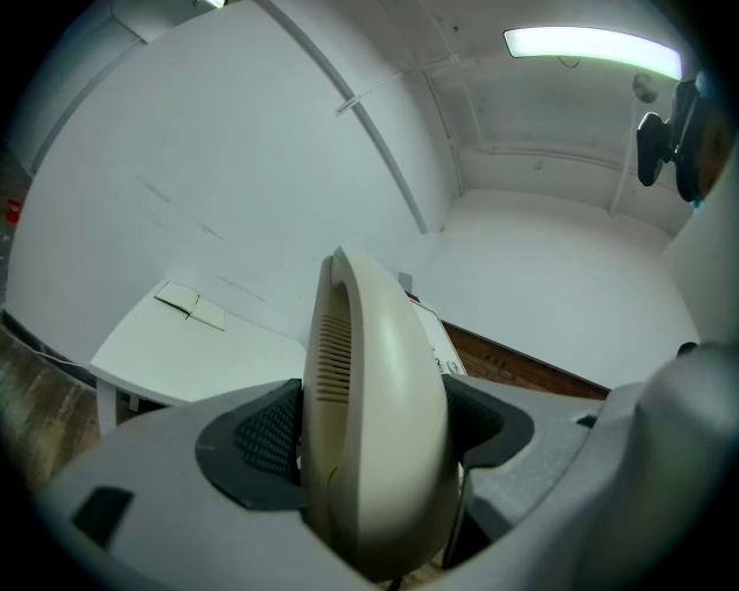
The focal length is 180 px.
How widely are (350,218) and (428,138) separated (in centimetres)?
115.6

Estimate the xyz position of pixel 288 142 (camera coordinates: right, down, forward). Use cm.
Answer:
(-41.3, -77.8, 67.9)

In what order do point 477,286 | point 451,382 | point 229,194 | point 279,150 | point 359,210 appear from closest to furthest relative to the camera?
point 451,382, point 229,194, point 279,150, point 359,210, point 477,286

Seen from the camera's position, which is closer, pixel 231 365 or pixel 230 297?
pixel 231 365

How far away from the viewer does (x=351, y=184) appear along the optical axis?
1.005 m

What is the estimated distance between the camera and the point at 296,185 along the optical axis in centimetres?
79.6

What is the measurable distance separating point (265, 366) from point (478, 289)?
1548 mm

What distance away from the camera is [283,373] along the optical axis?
2.091ft

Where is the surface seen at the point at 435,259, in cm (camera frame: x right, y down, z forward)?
(65.1, -35.8, 166.1)

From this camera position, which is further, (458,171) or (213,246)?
(458,171)

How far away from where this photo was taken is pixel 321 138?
77.2 centimetres

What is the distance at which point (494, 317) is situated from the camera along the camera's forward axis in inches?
47.13

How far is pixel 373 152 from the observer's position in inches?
40.22

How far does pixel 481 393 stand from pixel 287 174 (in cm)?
105.5

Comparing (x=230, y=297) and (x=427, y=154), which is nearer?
(x=230, y=297)

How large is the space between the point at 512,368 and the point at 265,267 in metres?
1.759

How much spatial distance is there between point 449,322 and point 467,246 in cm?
78.4

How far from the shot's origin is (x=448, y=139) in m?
1.410

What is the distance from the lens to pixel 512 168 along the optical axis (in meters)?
1.332

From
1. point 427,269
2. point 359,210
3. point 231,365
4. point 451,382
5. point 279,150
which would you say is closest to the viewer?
point 451,382

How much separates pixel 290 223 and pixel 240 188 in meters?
0.302

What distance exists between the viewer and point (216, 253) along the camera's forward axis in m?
0.643

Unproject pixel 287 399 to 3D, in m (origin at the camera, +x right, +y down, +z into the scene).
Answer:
(-0.036, 0.046, 0.067)
